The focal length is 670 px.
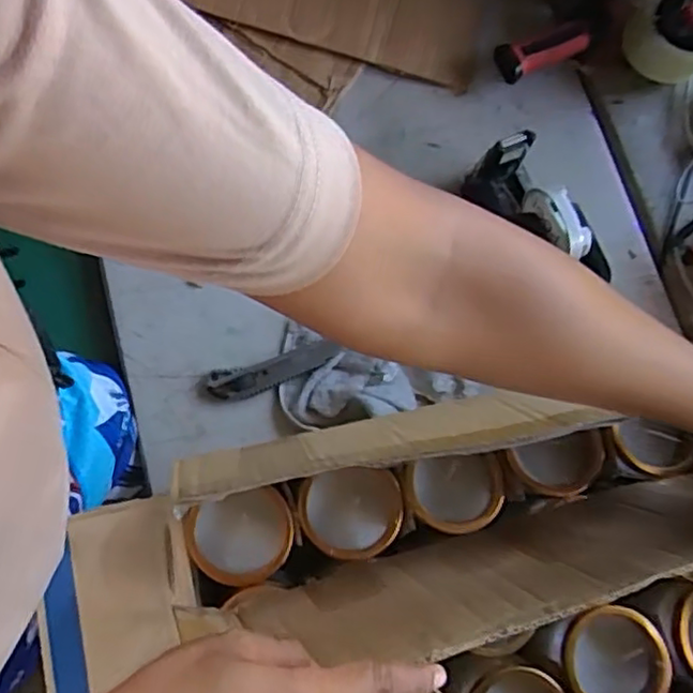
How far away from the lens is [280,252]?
224 millimetres

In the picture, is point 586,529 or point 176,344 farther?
point 176,344

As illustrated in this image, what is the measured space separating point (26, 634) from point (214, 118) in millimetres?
367

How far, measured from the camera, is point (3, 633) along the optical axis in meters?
0.381

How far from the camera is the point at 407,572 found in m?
0.457

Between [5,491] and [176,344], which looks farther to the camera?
[176,344]

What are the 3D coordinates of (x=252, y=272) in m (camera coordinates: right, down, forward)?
(-0.033, -0.026, 0.229)

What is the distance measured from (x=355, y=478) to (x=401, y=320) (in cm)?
30.1

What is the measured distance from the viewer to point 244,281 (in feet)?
0.765

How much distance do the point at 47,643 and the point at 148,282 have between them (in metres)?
0.379

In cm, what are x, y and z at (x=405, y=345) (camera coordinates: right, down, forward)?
(2.3, -0.1, 28.7)

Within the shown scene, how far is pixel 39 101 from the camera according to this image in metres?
0.164

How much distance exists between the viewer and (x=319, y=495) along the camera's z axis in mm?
541

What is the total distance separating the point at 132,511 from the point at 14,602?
98 mm

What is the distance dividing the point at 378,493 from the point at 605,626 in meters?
0.206

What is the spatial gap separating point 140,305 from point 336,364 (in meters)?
0.215

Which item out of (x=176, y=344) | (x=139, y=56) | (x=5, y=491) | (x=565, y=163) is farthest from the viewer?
(x=565, y=163)

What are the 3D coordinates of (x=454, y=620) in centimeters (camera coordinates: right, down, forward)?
(5.6, 14.7, 37.8)

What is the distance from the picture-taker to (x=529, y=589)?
40.9 centimetres

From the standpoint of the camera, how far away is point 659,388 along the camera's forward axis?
0.323 metres

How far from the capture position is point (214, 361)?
2.266ft

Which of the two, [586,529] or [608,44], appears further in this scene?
[608,44]

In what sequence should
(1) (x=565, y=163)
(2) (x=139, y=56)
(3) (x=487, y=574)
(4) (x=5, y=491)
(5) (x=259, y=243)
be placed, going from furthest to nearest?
(1) (x=565, y=163)
(3) (x=487, y=574)
(4) (x=5, y=491)
(5) (x=259, y=243)
(2) (x=139, y=56)
